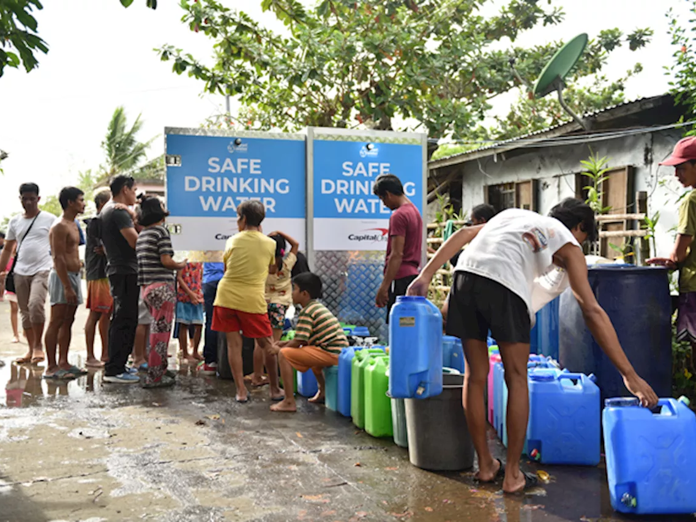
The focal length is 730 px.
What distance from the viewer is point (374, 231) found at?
8139 mm

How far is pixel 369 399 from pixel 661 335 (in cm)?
203

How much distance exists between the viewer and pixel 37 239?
25.6ft

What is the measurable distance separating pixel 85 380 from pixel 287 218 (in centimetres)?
264

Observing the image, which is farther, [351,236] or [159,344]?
[351,236]

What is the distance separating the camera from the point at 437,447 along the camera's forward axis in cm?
438

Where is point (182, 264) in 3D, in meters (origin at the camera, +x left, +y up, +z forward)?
(1.55, -0.03, 6.80)

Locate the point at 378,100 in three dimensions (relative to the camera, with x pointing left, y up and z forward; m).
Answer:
(-0.59, 3.09, 14.01)

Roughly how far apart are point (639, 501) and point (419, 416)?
4.31 feet

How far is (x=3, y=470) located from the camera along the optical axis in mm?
4358

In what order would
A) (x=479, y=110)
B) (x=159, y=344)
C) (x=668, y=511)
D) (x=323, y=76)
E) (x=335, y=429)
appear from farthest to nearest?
1. (x=479, y=110)
2. (x=323, y=76)
3. (x=159, y=344)
4. (x=335, y=429)
5. (x=668, y=511)

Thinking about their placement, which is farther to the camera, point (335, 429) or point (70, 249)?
point (70, 249)

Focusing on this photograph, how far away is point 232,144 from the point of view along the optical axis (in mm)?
7600

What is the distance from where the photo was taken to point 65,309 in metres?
7.48

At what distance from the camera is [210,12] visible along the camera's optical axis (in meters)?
12.3

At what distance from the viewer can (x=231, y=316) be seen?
6.24 m

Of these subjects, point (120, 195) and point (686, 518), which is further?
point (120, 195)

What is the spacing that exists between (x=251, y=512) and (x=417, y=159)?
5335 millimetres

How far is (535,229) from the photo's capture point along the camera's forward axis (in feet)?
12.8

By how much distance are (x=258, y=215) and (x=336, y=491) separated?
9.57 ft

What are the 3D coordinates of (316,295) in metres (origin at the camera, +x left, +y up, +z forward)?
(0.26, -0.28, 5.95)

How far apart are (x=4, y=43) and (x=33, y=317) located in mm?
4158

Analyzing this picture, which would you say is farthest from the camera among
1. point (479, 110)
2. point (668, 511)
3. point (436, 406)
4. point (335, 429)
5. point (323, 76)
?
point (479, 110)
